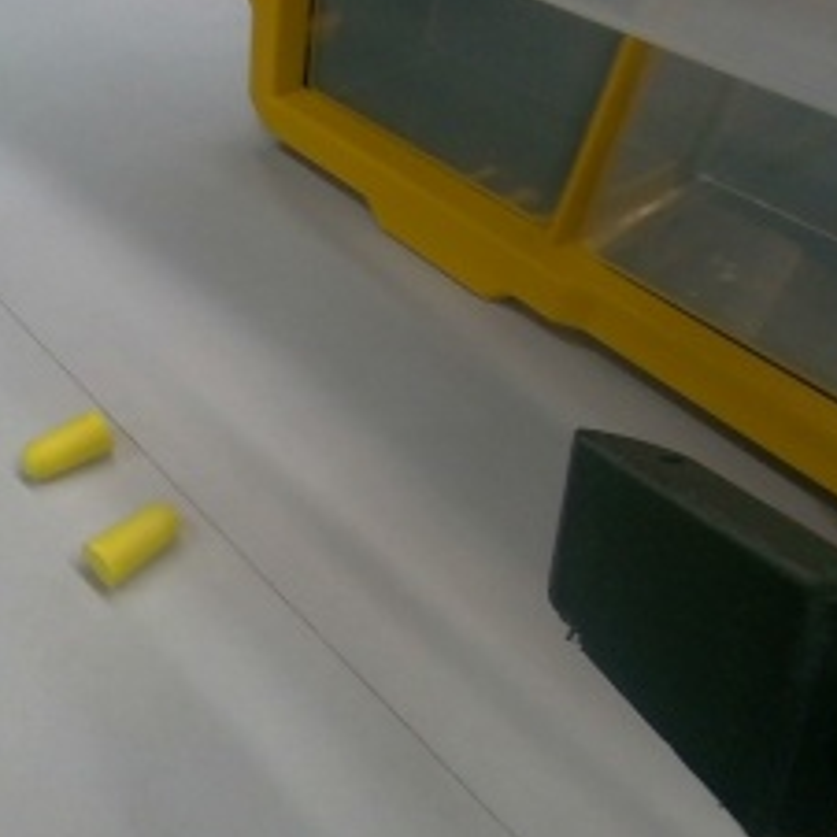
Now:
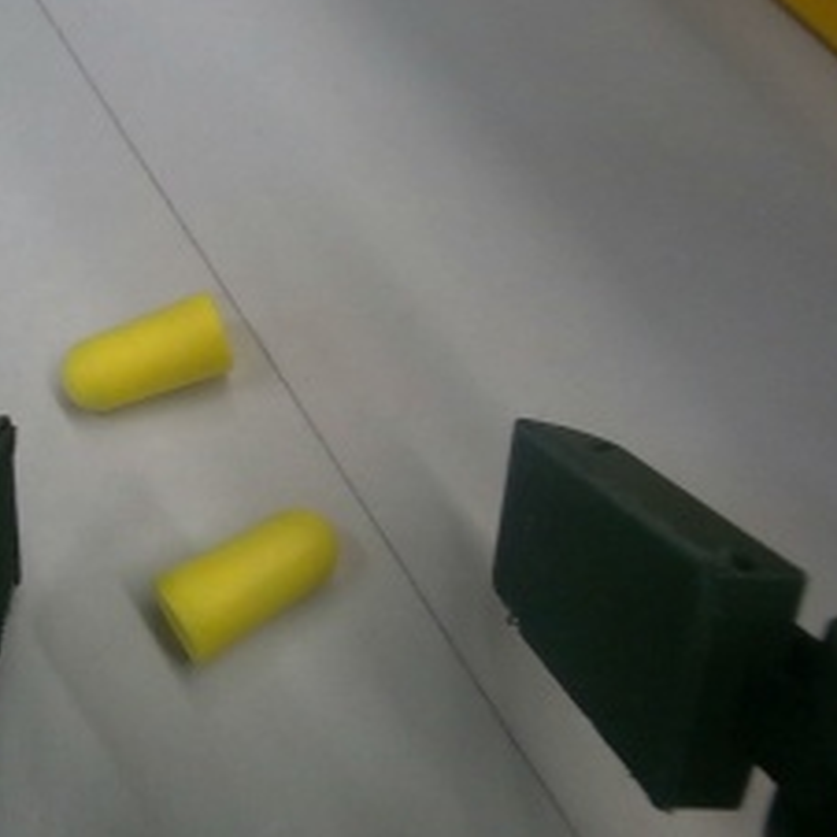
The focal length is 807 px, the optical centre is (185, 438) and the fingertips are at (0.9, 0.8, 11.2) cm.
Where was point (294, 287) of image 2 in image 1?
[144, 405]
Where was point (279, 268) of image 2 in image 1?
[135, 397]
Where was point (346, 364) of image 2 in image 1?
[177, 439]
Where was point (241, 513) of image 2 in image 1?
[126, 511]
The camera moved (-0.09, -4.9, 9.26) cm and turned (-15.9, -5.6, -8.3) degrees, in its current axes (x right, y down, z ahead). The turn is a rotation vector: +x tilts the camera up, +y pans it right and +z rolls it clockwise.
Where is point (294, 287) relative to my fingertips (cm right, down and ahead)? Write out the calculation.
Match in image 1: (144, 405)
Lens distortion: small
Without the rotation = (144, 405) rotated by (15.9, 5.6, 8.3) degrees = (245, 173)
Shift in y = 173 − 287 = -114 px
Pixels from centre = 173 − 438 = -265 px
Depth = (focal length × move down − pixels from centre × move ahead) ÷ shift = (807 × (-4.9) − (-265) × 9.26) ÷ (-114) = (-3954.3 − (-2453.9)) ÷ (-114) = -1500.4 ÷ (-114) = 13.2 cm
Right of the camera = (x − centre x) × depth ÷ focal length = (294 − 185) × 13.2 ÷ 807 = 1.8 cm
Down from the camera = (y − centre y) × depth ÷ focal length = (287 − 438) × 13.2 ÷ 807 = -2.5 cm
From the fingertips = (right, down, depth) − fingertips = (1.8, -2.5, 13.2) − (0.9, 0.8, 11.2) = (0.9, -3.3, 2.0) cm
If I closed now, would that point be between the fingertips? no
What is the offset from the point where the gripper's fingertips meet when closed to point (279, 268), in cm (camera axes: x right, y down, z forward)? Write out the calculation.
Match in image 1: (135, 397)
Lens distortion: small
Without the rotation = (135, 397) rotated by (15.9, 5.6, 8.3) degrees = (237, 162)
Shift in y = 162 − 268 = -106 px
Pixels from centre = 162 − 438 = -276 px
Depth = (focal length × move down − pixels from centre × move ahead) ÷ shift = (807 × (-4.9) − (-276) × 9.26) ÷ (-106) = (-3954.3 − (-2555.76)) ÷ (-106) = -1398.54 ÷ (-106) = 13.2 cm
Right of the camera = (x − centre x) × depth ÷ focal length = (279 − 185) × 13.2 ÷ 807 = 1.5 cm
Down from the camera = (y − centre y) × depth ÷ focal length = (268 − 438) × 13.2 ÷ 807 = -2.8 cm
From the fingertips = (right, down, depth) − fingertips = (1.5, -2.8, 13.2) − (0.9, 0.8, 11.2) = (0.6, -3.6, 2.0) cm
If I closed now, would that point be between the fingertips? no
